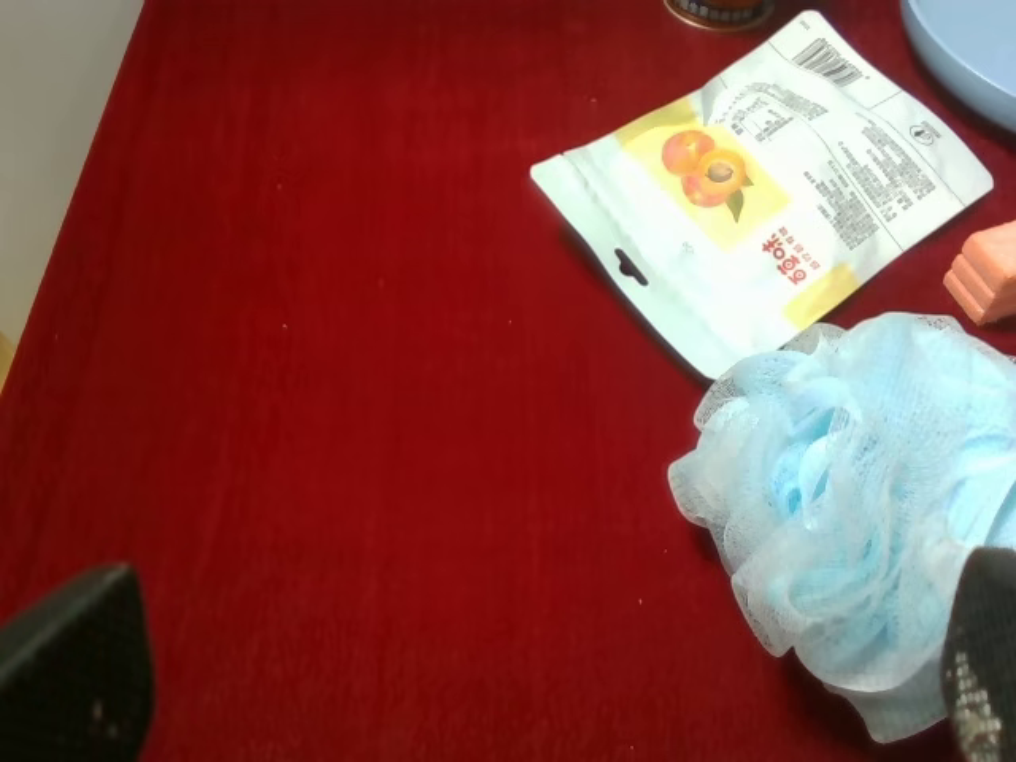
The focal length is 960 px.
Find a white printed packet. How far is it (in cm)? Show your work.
Position in the image: (746, 205)
Endpoints: (697, 91), (849, 293)
Size in pixels = sqrt((849 - 697)^2 + (293 - 91)^2) = 253 px
Real size ≈ 12.7 cm
Distance = focal length * real size / size in pixels = 960 * 12.7 / 253 = 48.2 cm
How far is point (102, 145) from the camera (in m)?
0.492
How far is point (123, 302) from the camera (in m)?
0.443
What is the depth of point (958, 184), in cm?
47.3
